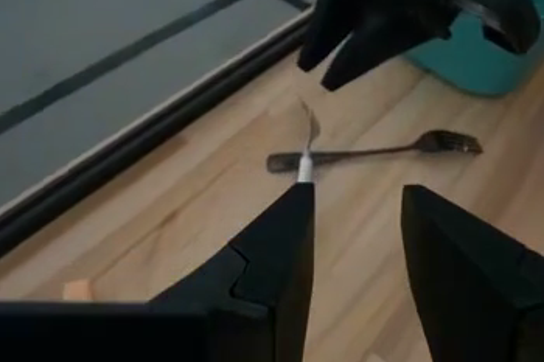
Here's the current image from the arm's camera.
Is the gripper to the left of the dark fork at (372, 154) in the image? yes
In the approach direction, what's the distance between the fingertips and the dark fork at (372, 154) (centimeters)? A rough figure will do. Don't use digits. thirty-four centimetres
